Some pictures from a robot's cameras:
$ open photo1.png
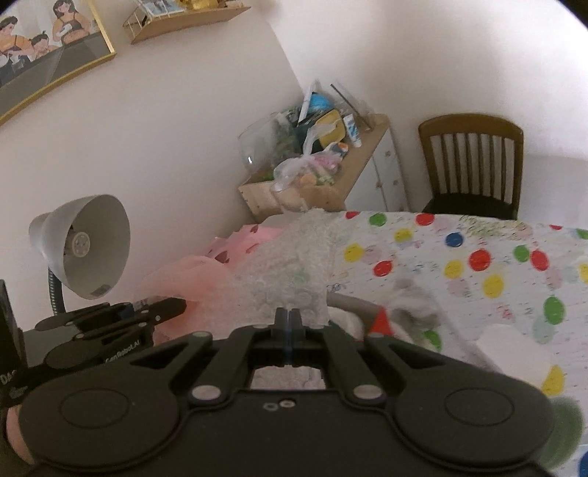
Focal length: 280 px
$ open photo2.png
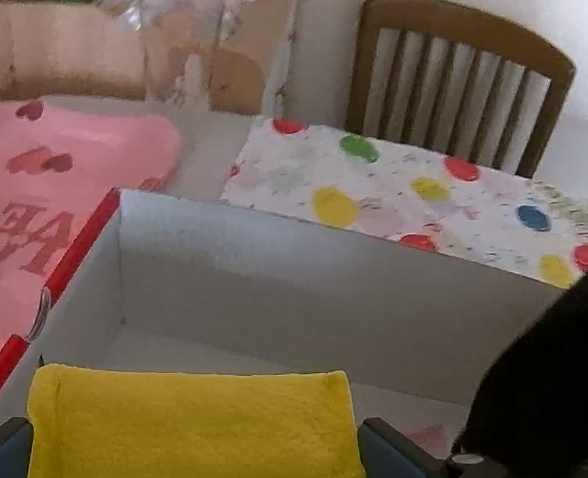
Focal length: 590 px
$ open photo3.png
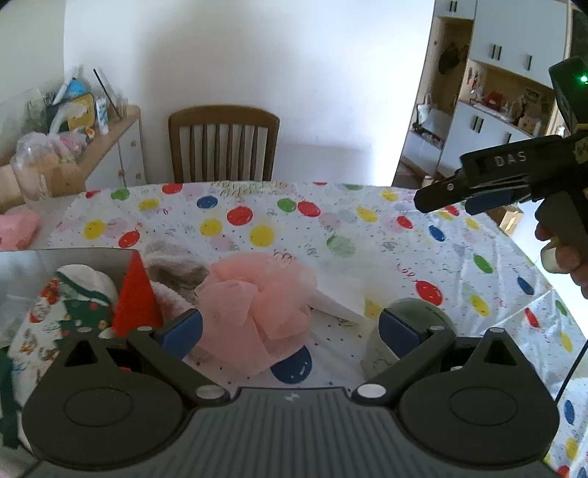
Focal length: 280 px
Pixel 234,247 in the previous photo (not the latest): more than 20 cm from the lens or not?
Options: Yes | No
Yes
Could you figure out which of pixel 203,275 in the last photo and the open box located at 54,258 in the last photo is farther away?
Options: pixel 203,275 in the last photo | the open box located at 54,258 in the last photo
pixel 203,275 in the last photo
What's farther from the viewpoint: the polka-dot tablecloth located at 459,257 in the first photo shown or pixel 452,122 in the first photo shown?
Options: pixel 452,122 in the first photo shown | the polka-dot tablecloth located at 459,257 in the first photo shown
pixel 452,122 in the first photo shown
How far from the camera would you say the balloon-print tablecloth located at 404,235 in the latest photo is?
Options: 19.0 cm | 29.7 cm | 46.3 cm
46.3 cm
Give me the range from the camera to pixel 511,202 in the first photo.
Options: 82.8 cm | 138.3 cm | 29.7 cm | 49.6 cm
82.8 cm
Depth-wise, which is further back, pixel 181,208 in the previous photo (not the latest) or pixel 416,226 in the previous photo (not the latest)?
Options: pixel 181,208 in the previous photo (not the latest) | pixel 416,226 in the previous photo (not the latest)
pixel 416,226 in the previous photo (not the latest)
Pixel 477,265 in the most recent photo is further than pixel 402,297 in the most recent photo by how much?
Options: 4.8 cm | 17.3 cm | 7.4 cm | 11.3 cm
7.4 cm
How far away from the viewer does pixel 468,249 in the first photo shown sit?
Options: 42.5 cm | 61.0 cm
42.5 cm
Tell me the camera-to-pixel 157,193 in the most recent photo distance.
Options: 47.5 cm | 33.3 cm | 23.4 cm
47.5 cm
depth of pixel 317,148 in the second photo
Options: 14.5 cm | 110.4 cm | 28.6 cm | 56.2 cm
56.2 cm
